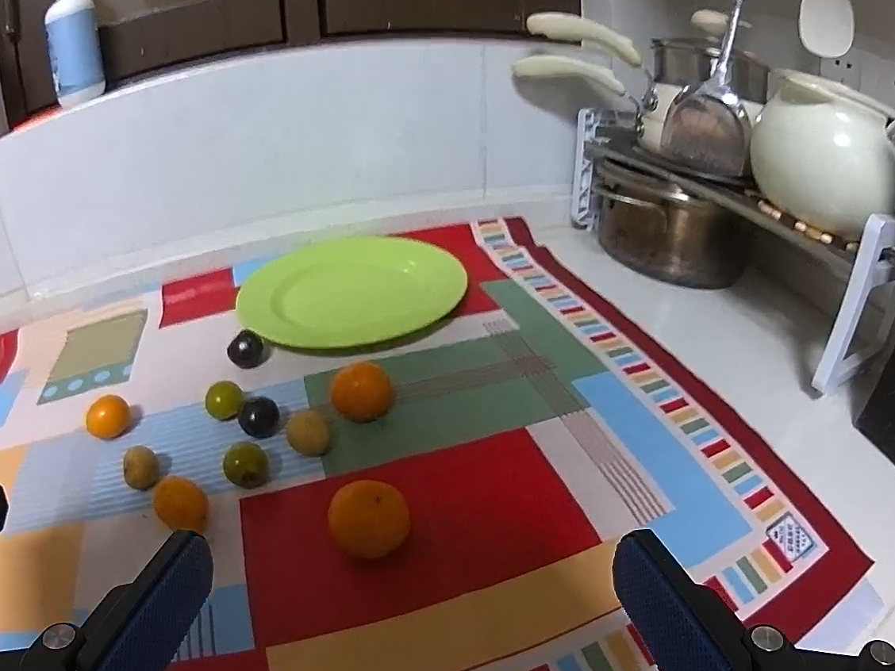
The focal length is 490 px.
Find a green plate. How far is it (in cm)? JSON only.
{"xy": [336, 294], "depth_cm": 46.1}
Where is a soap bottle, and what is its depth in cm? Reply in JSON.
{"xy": [86, 79], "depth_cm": 35.1}
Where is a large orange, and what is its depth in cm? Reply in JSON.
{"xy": [178, 501], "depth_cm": 24.2}
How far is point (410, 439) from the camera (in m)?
0.31
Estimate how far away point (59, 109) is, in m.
0.37
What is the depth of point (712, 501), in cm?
25.1
